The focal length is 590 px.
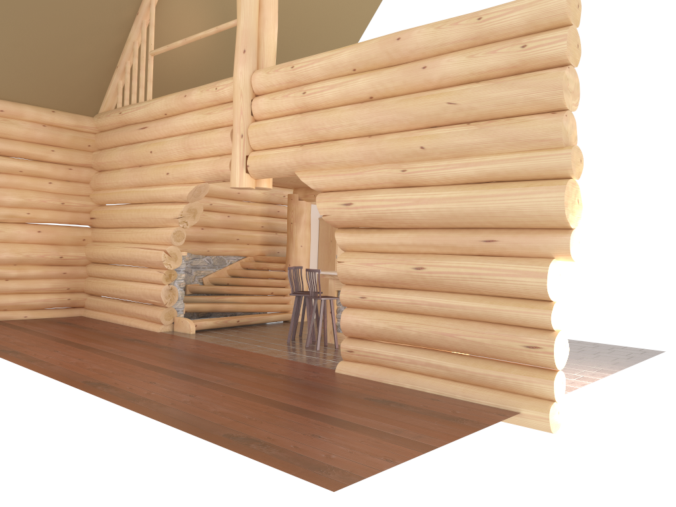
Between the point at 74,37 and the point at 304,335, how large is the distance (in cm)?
742

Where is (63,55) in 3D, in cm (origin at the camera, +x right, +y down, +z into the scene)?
(-548, -395, 1167)

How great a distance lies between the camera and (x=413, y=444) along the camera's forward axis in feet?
16.4

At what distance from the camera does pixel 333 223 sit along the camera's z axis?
810 cm

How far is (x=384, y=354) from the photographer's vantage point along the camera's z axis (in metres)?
7.43

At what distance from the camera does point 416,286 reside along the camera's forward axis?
7195mm

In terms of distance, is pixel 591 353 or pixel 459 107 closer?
pixel 459 107

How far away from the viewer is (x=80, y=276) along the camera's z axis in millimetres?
12876

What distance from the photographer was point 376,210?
24.6 ft

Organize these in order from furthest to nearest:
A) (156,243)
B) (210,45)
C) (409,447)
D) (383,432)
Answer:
(210,45) → (156,243) → (383,432) → (409,447)

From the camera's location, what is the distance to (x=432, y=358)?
6.99m

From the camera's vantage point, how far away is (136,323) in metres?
11.4

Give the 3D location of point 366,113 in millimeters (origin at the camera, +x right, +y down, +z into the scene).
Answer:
(379, -1849, 7718)

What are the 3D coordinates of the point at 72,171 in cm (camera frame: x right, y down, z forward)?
(-569, -175, 1253)

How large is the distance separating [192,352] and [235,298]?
3721 mm

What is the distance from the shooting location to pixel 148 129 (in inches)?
451

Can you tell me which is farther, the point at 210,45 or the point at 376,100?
the point at 210,45

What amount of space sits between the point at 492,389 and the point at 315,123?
434 cm

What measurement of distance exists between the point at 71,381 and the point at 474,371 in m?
4.64

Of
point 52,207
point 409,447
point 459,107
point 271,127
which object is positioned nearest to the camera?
point 409,447

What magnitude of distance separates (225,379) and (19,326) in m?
5.97

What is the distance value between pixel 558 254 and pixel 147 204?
820 centimetres
